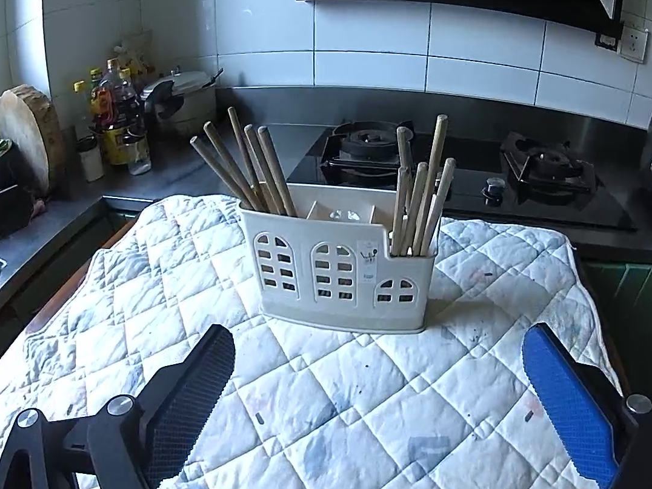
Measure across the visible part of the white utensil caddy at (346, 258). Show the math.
Physical size ≈ 18.5 cm
Edges: (249, 251), (433, 265)
Size in pixels = sqrt((433 - 249)^2 + (265 - 251)^2) = 185 px
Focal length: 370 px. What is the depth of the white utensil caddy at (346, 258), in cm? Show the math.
Depth = focal length * physical size / size in pixels = 370 * 18.5 / 185 = 37.0 cm
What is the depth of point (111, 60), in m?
0.698
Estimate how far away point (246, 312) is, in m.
0.415
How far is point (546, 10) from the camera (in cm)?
78.5
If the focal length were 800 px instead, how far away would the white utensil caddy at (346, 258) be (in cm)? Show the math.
Depth = focal length * physical size / size in pixels = 800 * 18.5 / 185 = 80.0 cm
